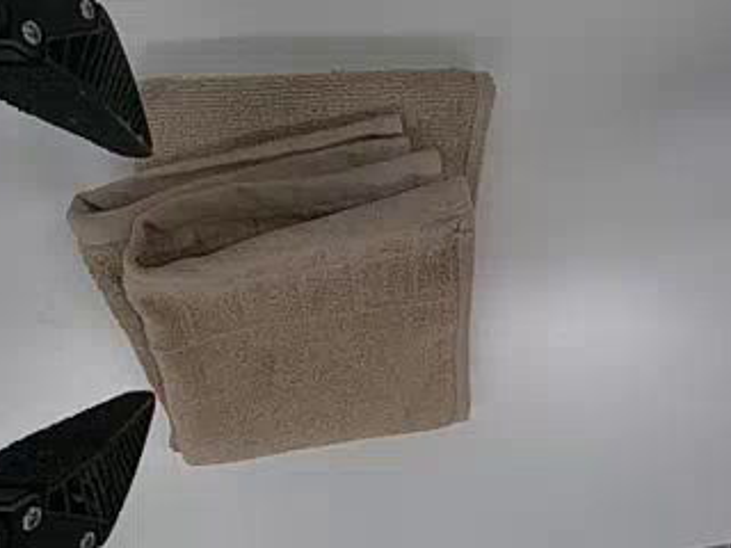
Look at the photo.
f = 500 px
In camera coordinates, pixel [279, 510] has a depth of 38cm.
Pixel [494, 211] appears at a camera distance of 29cm.
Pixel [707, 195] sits 31cm from the camera.
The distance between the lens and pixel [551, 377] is 36cm.
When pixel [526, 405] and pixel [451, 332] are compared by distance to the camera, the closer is pixel [451, 332].
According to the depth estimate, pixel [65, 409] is 31cm from the camera.
